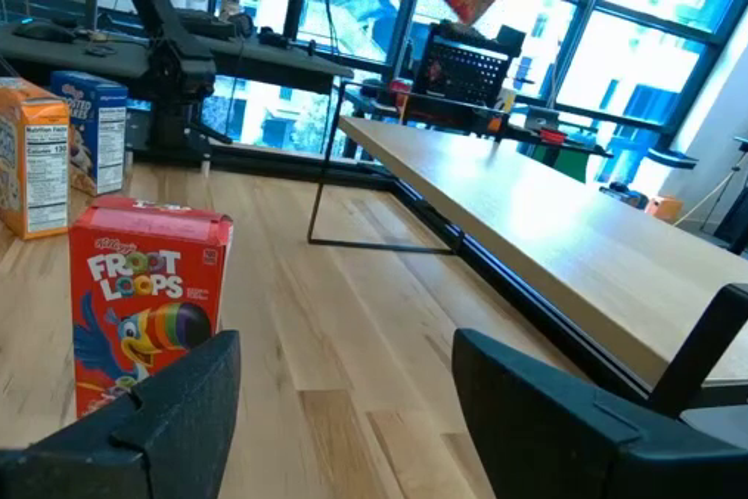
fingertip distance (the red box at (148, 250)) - 14.8 centimetres
